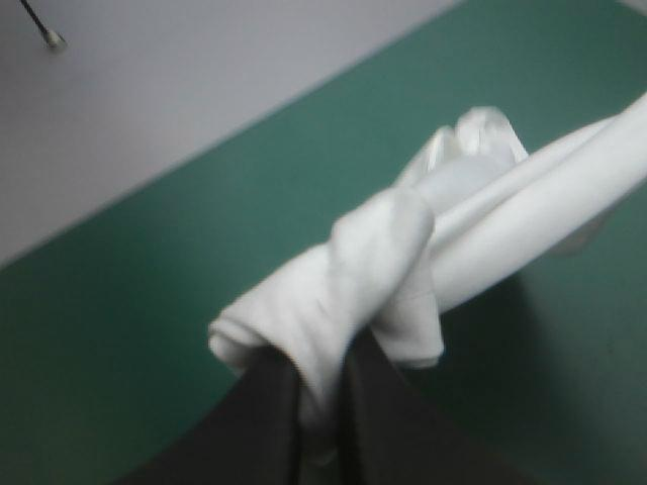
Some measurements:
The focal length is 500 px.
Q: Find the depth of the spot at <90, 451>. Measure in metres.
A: approx. 0.528 m
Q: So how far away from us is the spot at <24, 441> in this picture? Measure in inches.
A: approx. 21.5 in
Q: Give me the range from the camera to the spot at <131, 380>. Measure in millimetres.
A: approx. 567 mm
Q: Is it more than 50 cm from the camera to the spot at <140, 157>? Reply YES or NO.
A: YES
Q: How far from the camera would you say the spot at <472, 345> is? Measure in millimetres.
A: approx. 527 mm
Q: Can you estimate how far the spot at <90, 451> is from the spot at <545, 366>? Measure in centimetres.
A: approx. 47.5 cm
